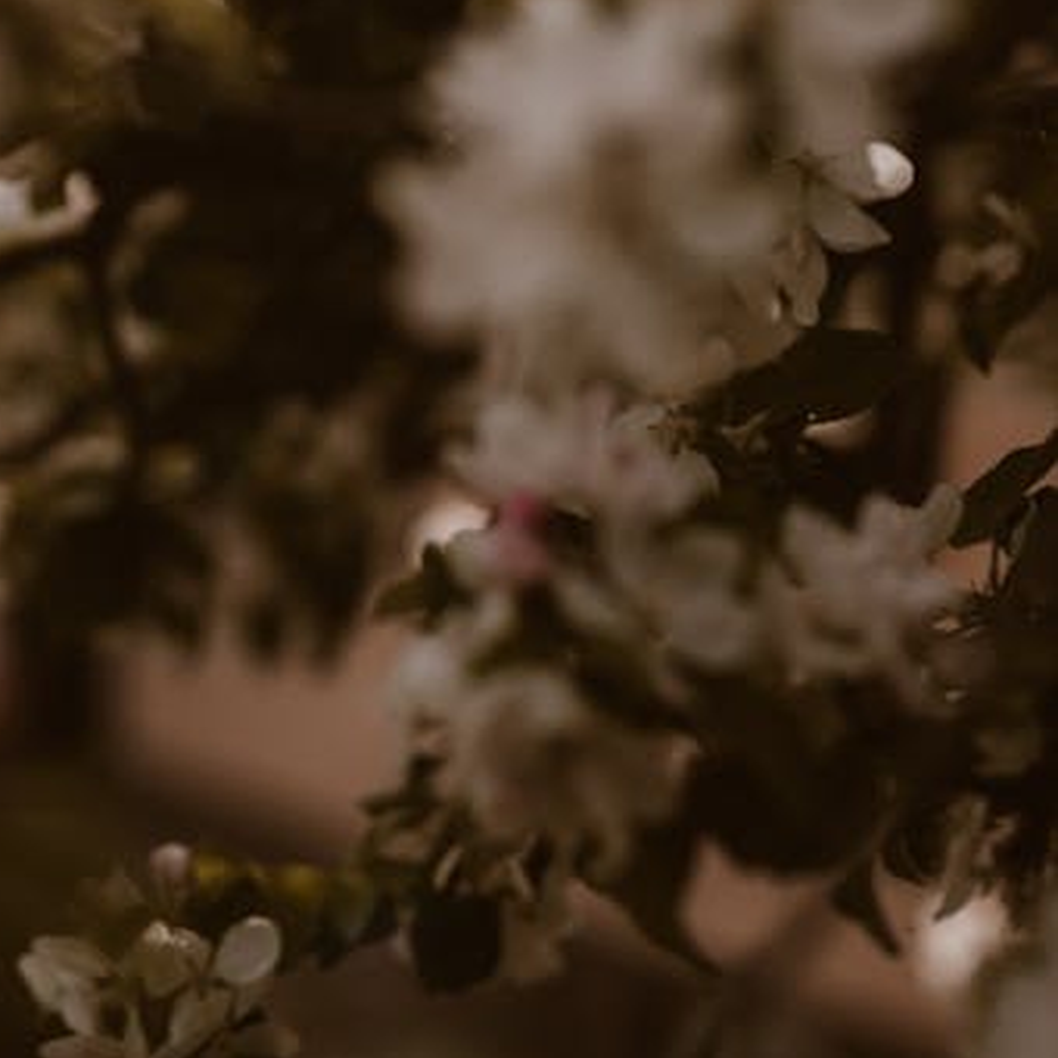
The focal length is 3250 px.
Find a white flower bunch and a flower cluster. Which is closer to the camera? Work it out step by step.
White flower bunch: at (670, 135), depth ≈ 47.4 cm
Flower cluster: at (630, 639), depth ≈ 56.8 cm
Compare the depths: 47.4 < 56.8
Closer: white flower bunch
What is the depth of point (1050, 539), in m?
0.70
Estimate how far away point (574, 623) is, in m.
0.57
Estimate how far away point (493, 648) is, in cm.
56.4
